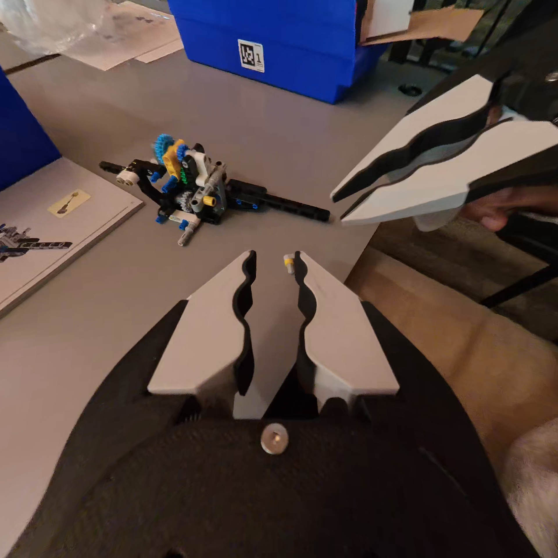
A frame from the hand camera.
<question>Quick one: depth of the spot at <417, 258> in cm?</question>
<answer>The image puts the spot at <417, 258> at a depth of 107.0cm.</answer>
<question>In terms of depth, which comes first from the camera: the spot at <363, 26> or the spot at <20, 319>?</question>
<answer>Between the spot at <363, 26> and the spot at <20, 319>, the one that comes first in depth is the spot at <20, 319>.</answer>
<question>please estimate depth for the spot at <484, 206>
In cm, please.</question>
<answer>The image puts the spot at <484, 206> at a depth of 16.1cm.</answer>
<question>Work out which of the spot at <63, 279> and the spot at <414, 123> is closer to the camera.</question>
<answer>When the spot at <63, 279> and the spot at <414, 123> are compared by distance to the camera, the closer is the spot at <414, 123>.</answer>
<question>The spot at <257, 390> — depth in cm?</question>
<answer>Looking through the camera, the spot at <257, 390> is about 15.3cm away.</answer>
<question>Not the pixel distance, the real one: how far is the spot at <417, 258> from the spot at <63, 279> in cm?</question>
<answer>The distance separating the spot at <417, 258> and the spot at <63, 279> is roughly 119.7cm.</answer>
